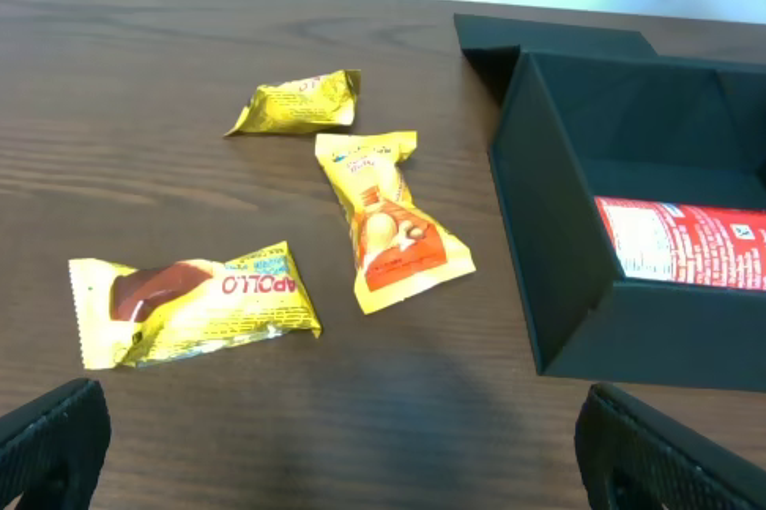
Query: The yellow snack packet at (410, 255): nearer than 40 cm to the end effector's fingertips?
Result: yes
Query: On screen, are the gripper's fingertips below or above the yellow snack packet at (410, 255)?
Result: below
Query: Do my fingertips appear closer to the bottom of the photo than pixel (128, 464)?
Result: no
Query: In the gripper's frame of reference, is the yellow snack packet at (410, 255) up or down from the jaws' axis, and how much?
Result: down by 6.2 cm
